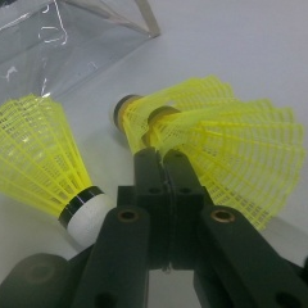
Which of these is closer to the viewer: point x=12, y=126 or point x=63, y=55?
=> point x=12, y=126
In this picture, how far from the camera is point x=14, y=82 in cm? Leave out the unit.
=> 25.5
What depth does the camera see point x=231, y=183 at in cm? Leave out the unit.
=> 13.9
